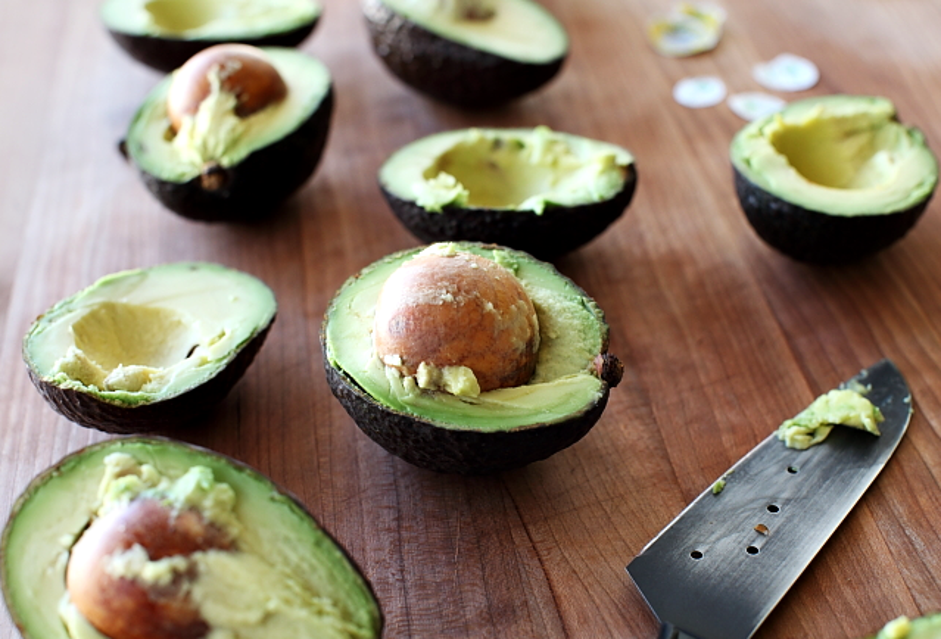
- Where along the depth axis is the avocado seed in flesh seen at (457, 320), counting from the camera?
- approximately 39.9 cm
